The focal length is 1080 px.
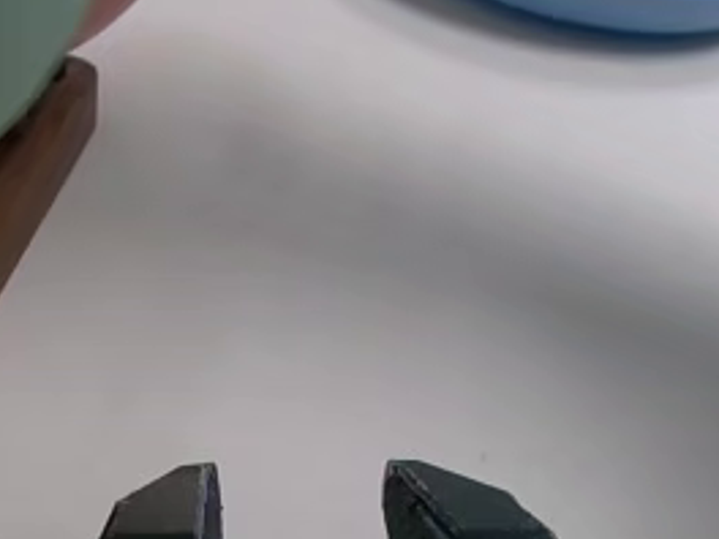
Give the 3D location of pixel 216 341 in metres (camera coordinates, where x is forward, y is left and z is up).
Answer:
(0.259, 0.035, -0.017)

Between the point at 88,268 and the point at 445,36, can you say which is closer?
the point at 88,268

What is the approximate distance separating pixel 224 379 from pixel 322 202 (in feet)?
0.273

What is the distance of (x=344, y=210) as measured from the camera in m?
0.313

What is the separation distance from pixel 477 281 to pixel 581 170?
7.8 cm

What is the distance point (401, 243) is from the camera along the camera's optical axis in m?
0.306

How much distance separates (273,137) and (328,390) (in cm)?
11.4

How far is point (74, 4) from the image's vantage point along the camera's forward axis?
0.225 meters

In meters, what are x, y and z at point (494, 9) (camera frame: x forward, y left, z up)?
(0.451, -0.051, 0.101)

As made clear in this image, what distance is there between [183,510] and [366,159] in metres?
0.266

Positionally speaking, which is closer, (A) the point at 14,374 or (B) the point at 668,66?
(A) the point at 14,374

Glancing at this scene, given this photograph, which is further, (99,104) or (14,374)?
(99,104)

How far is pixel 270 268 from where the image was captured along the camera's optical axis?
28.6 cm

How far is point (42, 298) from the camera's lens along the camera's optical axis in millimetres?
259

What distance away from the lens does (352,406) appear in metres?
0.249

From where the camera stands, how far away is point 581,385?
0.271 m

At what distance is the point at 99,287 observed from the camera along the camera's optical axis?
10.52 inches

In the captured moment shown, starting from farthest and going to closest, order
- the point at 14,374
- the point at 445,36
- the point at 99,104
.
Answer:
the point at 445,36 > the point at 99,104 > the point at 14,374

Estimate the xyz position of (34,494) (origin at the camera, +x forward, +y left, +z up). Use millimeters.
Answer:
(208, 66, -45)

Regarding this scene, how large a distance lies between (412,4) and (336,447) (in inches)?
9.86

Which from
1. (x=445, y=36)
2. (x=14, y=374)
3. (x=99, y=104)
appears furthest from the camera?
(x=445, y=36)

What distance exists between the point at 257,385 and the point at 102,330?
1.58 inches

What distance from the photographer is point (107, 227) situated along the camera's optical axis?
0.945 feet
